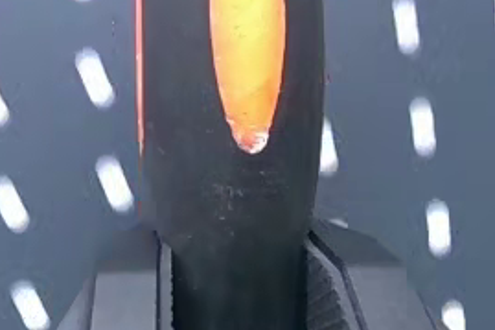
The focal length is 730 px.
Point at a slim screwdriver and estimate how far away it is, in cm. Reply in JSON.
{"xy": [230, 6], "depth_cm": 8.0}
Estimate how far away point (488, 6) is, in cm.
13.9
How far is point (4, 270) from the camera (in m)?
0.140
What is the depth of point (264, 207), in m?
0.082
